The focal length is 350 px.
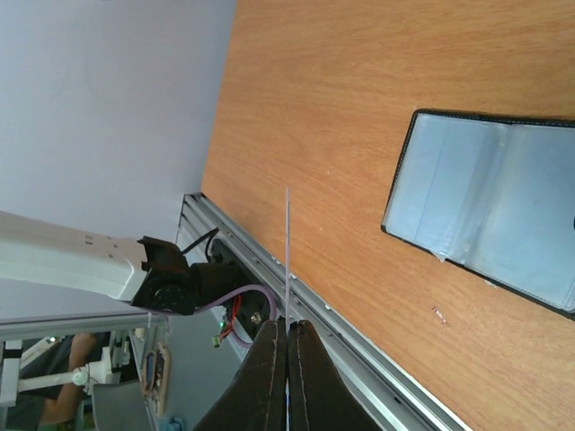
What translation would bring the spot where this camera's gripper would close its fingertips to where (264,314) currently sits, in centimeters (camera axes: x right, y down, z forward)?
(-2.6, 9.4, 34.7)

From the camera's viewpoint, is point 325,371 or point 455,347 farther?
point 455,347

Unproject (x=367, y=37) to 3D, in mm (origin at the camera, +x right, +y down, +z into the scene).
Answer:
(80, -171, 341)

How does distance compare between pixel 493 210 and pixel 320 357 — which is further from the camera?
pixel 493 210

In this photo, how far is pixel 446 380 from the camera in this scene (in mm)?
249

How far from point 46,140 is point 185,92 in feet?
0.85

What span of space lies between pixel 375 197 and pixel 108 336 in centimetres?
136.4

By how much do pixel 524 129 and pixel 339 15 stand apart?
24.8 centimetres

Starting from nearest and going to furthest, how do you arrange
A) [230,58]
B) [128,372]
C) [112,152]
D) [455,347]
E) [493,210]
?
[493,210] → [455,347] → [230,58] → [112,152] → [128,372]

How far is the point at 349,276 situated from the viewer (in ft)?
1.11

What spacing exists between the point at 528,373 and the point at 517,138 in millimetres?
141

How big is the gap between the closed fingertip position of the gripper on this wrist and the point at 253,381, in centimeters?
3.4

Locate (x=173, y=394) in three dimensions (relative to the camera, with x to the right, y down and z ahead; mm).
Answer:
(-233, 382, 736)

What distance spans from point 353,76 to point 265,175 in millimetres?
187

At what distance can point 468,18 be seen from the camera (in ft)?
0.83

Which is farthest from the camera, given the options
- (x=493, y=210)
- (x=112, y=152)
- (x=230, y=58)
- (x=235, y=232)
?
(x=112, y=152)

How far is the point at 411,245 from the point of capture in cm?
28.3

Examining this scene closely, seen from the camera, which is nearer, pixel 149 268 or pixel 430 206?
pixel 430 206

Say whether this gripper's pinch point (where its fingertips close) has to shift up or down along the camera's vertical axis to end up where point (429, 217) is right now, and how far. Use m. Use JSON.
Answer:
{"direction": "up", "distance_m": 0.030}

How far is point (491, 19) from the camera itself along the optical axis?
0.786ft

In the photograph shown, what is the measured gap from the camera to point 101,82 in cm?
61.9

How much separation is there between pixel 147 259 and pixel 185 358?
1.167ft

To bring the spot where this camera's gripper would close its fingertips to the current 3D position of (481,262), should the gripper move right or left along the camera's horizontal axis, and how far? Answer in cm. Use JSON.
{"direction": "right", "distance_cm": 12.6}

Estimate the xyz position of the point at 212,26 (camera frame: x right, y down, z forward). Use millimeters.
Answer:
(-139, -359, 674)

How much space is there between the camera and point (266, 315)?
439mm

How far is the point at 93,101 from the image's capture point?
2.048 feet

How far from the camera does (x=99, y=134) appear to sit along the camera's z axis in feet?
2.13
